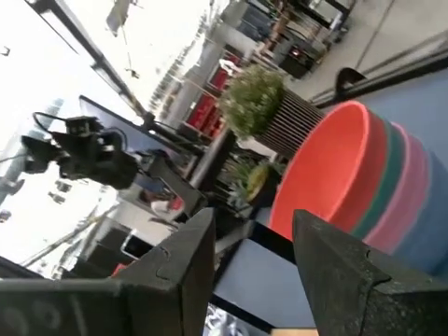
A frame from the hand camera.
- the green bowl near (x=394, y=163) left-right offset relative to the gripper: 98 millimetres right
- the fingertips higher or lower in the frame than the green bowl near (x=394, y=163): lower
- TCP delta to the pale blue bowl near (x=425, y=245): 128 millimetres right, 67 millimetres down, 81 millimetres forward
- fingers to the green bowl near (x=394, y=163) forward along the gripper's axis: 89 millimetres
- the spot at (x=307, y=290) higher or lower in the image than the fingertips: lower
